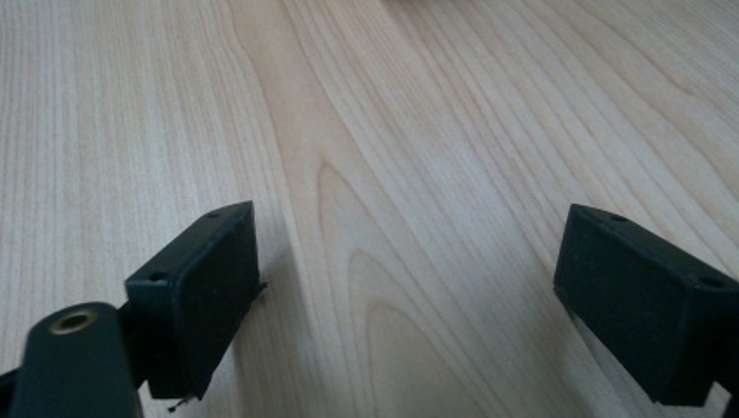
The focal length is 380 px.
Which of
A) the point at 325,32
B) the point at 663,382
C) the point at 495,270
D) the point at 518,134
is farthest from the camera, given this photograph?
the point at 325,32

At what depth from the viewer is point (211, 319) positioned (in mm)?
71

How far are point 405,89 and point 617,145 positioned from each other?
7.3 cm

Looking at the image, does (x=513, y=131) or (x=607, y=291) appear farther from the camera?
(x=513, y=131)

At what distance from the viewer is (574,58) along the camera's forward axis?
14.1 cm

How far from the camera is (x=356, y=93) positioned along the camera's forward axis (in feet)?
0.439

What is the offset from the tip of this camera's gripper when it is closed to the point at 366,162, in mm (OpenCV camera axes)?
(-9, -23, 8)

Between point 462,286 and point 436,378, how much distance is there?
0.081 ft

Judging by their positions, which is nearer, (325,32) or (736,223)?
(736,223)

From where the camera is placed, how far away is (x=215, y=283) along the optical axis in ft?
0.234

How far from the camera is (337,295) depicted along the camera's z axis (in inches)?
4.01

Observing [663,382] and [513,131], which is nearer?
[663,382]

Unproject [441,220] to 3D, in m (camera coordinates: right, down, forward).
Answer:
(0.022, 0.003, 0.111)

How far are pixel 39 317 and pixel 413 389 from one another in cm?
10.0

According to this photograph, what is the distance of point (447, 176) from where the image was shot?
118mm

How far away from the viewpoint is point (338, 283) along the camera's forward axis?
0.339 ft

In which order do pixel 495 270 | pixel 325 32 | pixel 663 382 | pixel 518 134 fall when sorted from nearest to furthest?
1. pixel 663 382
2. pixel 495 270
3. pixel 518 134
4. pixel 325 32

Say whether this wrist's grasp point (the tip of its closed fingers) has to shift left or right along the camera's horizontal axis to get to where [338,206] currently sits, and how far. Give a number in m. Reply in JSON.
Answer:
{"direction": "left", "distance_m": 0.018}

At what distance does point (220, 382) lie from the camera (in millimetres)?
93

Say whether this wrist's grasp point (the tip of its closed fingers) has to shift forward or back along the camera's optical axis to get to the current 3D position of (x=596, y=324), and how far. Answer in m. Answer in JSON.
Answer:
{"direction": "back", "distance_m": 0.034}

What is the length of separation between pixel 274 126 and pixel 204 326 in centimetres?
7.8

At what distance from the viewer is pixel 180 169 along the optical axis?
0.121 metres

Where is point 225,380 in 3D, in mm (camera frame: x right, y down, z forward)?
(-35, 42, 93)

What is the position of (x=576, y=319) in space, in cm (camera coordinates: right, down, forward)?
(5.4, 2.9, 9.8)

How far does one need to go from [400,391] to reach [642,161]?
4.08 inches

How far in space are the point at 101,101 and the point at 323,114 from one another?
0.080 m

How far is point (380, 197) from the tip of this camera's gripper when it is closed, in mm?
13
